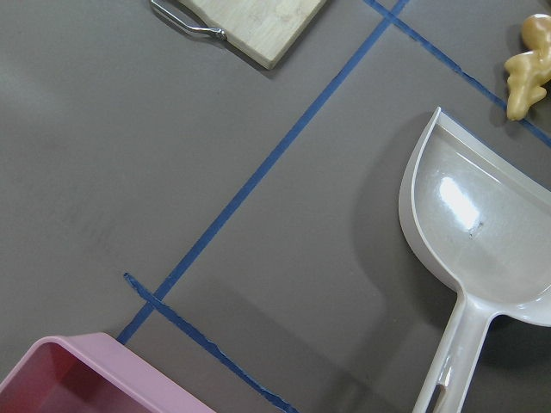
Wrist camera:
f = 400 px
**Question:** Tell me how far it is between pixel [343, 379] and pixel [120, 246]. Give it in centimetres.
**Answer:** distance from pixel [343, 379] to pixel [120, 246] is roughly 25.0 centimetres

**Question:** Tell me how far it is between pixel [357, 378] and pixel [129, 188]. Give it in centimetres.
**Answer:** distance from pixel [357, 378] to pixel [129, 188] is roughly 28.9 centimetres

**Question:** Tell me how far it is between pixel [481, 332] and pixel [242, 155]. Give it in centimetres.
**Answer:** distance from pixel [481, 332] to pixel [242, 155] is roughly 27.3 centimetres

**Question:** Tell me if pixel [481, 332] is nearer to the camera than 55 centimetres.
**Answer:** Yes

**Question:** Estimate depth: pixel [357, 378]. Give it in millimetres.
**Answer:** Seen from the camera, pixel [357, 378] lies at a depth of 387 millimetres.

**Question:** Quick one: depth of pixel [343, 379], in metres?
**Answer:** The z-distance from the camera to pixel [343, 379] is 0.385 metres.

